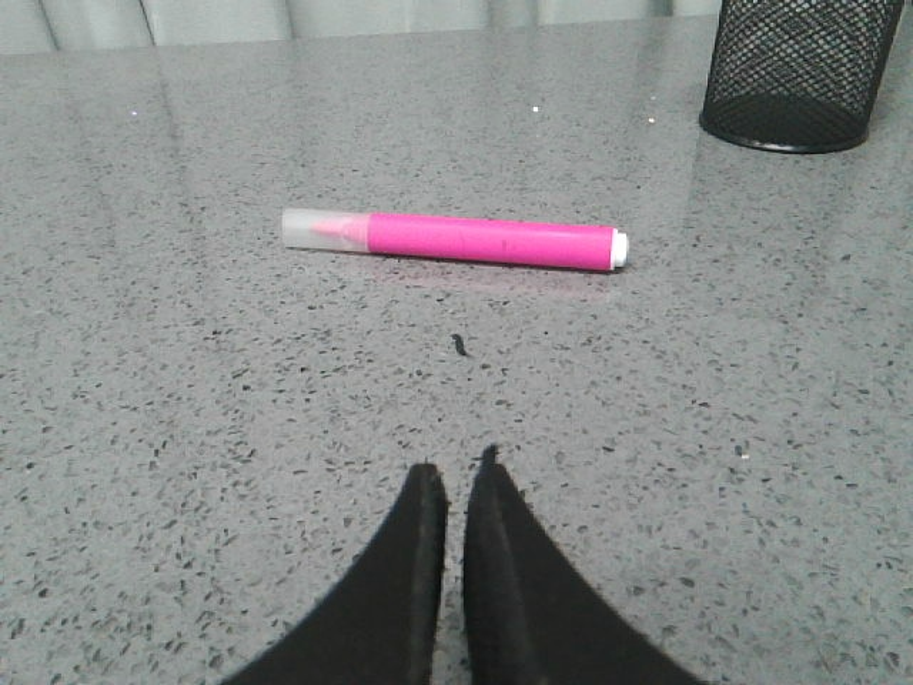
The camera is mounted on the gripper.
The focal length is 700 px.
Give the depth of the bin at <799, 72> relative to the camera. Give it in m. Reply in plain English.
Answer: The distance between the camera and the bin at <799, 72> comes out to 0.336 m.
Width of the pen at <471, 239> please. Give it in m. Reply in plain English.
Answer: To grasp the pen at <471, 239>, the gripper must open about 0.016 m.
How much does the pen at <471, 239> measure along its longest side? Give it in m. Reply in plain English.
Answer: Measured along its longest side, the pen at <471, 239> is about 0.135 m.
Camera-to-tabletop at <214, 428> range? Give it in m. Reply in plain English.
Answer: The distance from the camera to the tabletop at <214, 428> is 0.199 m.
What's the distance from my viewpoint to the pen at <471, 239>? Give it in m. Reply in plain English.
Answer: Relative to the camera, the pen at <471, 239> sits at a depth of 0.260 m.
